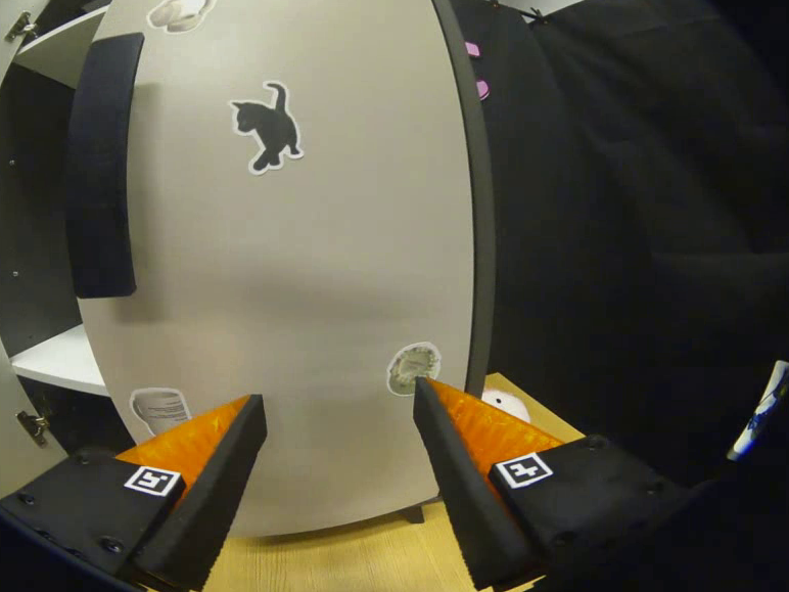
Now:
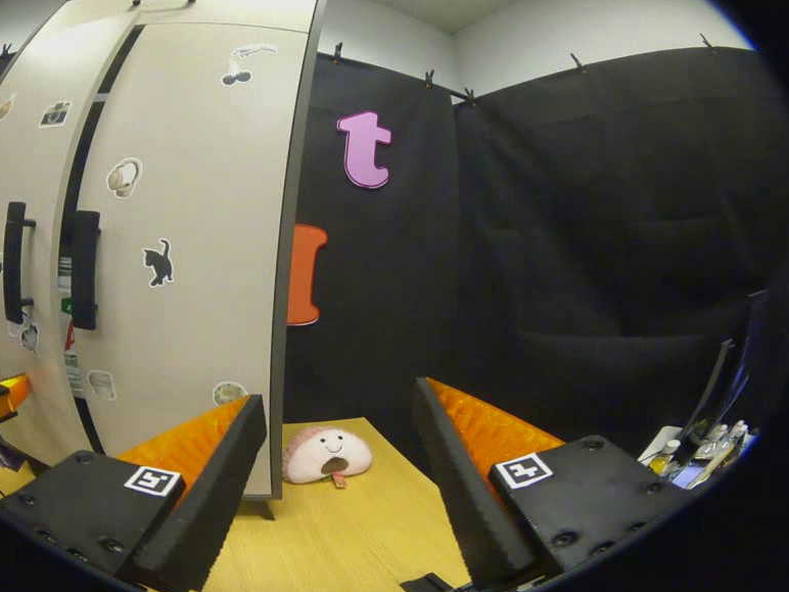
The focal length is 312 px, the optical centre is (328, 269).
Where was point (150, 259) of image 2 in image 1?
[252, 124]
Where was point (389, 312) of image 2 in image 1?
[528, 239]
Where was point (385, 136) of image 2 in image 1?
[474, 50]
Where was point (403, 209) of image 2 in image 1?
[515, 127]
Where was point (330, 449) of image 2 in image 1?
hidden
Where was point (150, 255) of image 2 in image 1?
[251, 116]
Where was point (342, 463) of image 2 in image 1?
hidden
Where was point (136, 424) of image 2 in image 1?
hidden
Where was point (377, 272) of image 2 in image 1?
[510, 191]
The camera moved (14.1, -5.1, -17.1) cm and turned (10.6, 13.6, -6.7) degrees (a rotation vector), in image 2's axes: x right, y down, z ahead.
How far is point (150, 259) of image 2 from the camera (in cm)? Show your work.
In image 1: (252, 124)
Lens distortion: too large to triangulate
Estimated depth: about 31.1 cm
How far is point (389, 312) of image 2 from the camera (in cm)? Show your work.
In image 1: (528, 239)
Lens distortion: too large to triangulate
Estimated depth: about 88.8 cm
